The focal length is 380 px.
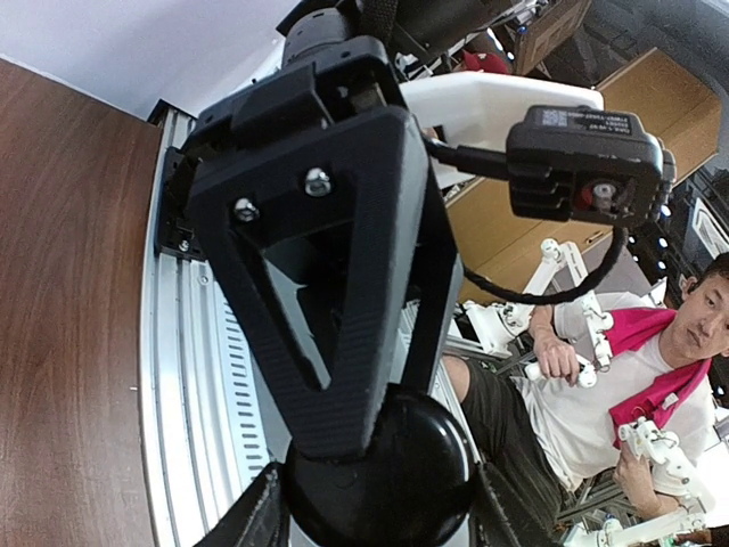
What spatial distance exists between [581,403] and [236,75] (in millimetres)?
1019

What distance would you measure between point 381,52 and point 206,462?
1.106 feet

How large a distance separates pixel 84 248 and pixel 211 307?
0.156m

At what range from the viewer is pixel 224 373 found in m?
0.369

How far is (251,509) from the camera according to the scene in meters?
0.069

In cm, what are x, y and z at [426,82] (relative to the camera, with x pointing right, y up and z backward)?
(1.7, 6.5, -11.1)

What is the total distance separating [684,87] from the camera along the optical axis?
1.744 meters

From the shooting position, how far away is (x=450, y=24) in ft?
0.457

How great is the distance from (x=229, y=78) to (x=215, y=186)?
59.0 centimetres

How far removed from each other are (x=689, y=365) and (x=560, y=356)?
1.095ft

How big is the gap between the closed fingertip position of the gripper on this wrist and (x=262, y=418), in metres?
0.316

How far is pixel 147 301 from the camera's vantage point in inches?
13.50

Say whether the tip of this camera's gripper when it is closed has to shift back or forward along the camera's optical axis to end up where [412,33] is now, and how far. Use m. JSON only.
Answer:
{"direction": "forward", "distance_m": 0.049}

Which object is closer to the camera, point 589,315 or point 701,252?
point 589,315

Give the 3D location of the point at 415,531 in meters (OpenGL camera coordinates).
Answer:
(0.010, -0.058, -0.077)

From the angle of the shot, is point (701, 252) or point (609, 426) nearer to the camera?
point (609, 426)

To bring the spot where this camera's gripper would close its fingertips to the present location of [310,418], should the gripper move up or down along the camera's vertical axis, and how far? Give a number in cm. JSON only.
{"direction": "up", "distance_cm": 2.5}

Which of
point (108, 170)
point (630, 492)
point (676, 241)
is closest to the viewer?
point (108, 170)

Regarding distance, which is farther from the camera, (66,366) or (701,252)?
(701,252)

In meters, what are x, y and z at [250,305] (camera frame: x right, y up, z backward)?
(-0.029, -0.005, -0.087)

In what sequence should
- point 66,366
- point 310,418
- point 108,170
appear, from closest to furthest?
point 310,418 < point 66,366 < point 108,170

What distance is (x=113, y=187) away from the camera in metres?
0.375

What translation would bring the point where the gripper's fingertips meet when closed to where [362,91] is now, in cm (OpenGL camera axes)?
(-0.4, 10.5, -0.2)

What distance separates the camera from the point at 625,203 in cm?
10.2

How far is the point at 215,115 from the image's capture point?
99 millimetres

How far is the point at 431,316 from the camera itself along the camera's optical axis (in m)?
0.130

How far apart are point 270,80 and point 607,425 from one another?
0.974 metres
